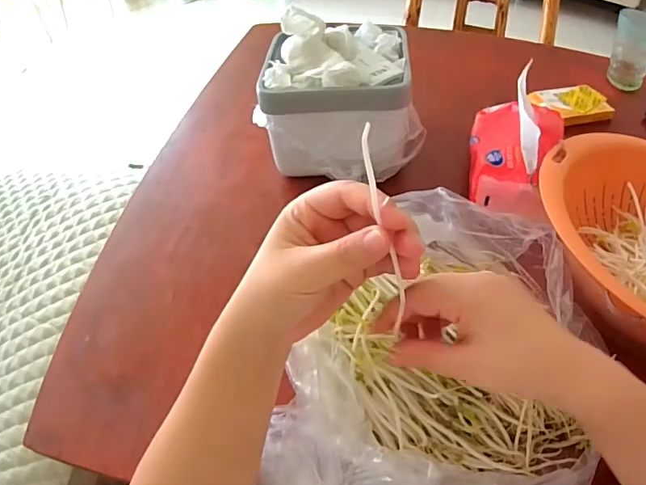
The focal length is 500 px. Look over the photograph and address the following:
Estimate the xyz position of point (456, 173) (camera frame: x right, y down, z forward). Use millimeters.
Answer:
(151, -82, 555)

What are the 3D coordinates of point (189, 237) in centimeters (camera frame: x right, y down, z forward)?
(-14.4, -0.8, 51.9)

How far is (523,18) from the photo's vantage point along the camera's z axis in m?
2.449

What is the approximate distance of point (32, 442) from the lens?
388 mm

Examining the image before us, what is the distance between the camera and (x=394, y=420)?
325mm

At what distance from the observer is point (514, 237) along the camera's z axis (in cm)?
36.7

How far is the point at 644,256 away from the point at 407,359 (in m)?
0.251

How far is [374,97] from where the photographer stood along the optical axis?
0.456m

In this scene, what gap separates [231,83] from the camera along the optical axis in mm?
719

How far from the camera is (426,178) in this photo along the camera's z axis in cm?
55.5

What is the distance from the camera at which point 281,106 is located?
473 millimetres

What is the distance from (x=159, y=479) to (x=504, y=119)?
47.3cm

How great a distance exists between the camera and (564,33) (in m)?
2.729

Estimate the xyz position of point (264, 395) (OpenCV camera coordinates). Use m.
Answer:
(-0.040, 0.098, 0.312)
